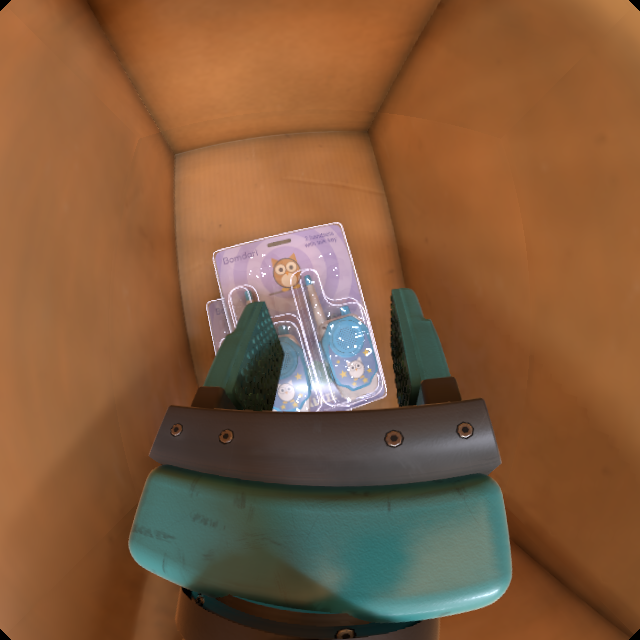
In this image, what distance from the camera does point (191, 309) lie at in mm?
307

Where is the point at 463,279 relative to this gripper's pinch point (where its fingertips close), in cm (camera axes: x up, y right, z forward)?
(4.0, 12.7, 9.2)

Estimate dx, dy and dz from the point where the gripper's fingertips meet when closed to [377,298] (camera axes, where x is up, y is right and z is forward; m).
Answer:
(0.030, 0.068, 0.209)

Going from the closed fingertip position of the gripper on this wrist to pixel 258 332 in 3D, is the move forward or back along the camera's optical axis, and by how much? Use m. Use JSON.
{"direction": "back", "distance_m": 0.018}

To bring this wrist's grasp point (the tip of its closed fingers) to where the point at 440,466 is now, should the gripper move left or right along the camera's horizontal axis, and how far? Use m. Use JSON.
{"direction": "right", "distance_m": 0.021}

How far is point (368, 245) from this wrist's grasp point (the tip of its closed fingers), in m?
0.237

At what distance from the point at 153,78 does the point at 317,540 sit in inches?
13.68

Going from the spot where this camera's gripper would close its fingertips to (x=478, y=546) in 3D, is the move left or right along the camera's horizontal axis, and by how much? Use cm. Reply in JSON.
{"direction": "right", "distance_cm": 2.5}

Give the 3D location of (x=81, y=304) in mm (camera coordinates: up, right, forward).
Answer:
(9, -144, 117)

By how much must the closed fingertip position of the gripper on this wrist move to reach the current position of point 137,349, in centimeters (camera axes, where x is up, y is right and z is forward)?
(-2.1, -15.3, 5.0)

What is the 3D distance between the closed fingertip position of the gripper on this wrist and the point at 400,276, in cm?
24.5

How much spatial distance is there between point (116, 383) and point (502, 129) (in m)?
0.323

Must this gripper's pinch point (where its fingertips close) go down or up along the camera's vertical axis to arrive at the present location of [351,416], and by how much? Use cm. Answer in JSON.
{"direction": "down", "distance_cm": 2.2}

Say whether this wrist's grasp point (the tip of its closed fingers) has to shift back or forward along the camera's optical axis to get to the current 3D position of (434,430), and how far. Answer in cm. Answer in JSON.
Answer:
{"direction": "back", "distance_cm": 7.5}

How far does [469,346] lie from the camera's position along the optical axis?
229 millimetres

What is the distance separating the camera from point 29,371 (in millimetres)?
68

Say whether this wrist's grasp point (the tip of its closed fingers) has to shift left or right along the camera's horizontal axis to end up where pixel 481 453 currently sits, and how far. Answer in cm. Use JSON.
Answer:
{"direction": "right", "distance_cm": 3.1}

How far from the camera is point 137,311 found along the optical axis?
0.190 meters

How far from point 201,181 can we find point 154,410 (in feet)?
0.948

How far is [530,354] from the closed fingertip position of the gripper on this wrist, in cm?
15.2
